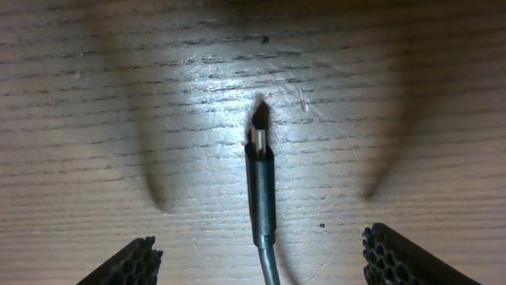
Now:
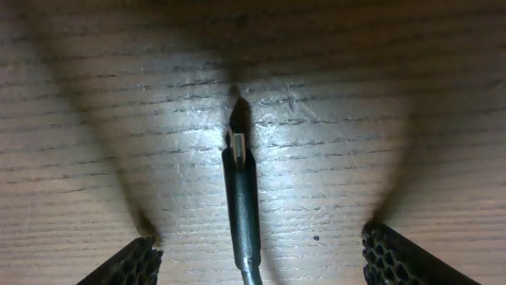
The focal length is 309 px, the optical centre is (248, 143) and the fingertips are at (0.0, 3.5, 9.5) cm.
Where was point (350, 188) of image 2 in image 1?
[352, 179]
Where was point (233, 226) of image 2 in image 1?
[253, 208]
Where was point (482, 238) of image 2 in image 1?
[470, 228]
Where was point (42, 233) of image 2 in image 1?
[81, 218]
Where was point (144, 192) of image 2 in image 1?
[175, 181]
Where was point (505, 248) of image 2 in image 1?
[491, 237]
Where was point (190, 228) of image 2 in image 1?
[211, 215]
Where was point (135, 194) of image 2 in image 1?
[166, 183]
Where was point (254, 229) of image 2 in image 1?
[271, 210]
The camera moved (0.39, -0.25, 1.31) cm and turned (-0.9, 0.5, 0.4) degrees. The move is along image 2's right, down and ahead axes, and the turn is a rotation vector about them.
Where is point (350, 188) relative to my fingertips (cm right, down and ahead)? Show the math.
Match in image 1: (352, 179)
Lens distortion: small
With the camera's turn undone = (352, 179) rotated by (0.9, -0.5, -0.4) degrees = (349, 173)
Parallax in y = 173 − 188 = -15 px
Pixels from centre = 173 − 143 = 30 px
Depth = (focal length × move down − pixels from centre × move ahead) ÷ parallax = (309 × (-0.25) − 30 × 1.31) ÷ (-15) = (-77.25 − 39.3) ÷ (-15) = -116.55 ÷ (-15) = 7.8 cm
Right of the camera = (x − centre x) × depth ÷ focal length = (350 − 248) × 7.8 ÷ 309 = 2.6 cm
Down from the camera = (y − centre y) × depth ÷ focal length = (188 − 143) × 7.8 ÷ 309 = 1.1 cm
From the fingertips = (right, down, depth) − fingertips = (2.6, 1.1, 7.8) − (0.0, 3.5, 9.5) = (2.6, -2.4, -1.7) cm
Between the fingers? no
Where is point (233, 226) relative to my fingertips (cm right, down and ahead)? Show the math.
Match in image 1: (253, 208)
Lens distortion: small
With the camera's turn undone = (253, 208) rotated by (0.9, -0.5, -0.4) degrees = (251, 203)
Parallax in y = 203 − 226 = -23 px
Pixels from centre = 203 − 143 = 60 px
Depth = (focal length × move down − pixels from centre × move ahead) ÷ parallax = (309 × (-0.25) − 60 × 1.31) ÷ (-23) = (-77.25 − 78.6) ÷ (-23) = -155.85 ÷ (-23) = 6.8 cm
Right of the camera = (x − centre x) × depth ÷ focal length = (233 − 248) × 6.8 ÷ 309 = -0.3 cm
Down from the camera = (y − centre y) × depth ÷ focal length = (226 − 143) × 6.8 ÷ 309 = 1.8 cm
From the fingertips = (right, down, depth) − fingertips = (-0.3, 1.8, 6.8) − (0.0, 3.5, 9.5) = (-0.3, -1.7, -2.7) cm
Between the fingers? no
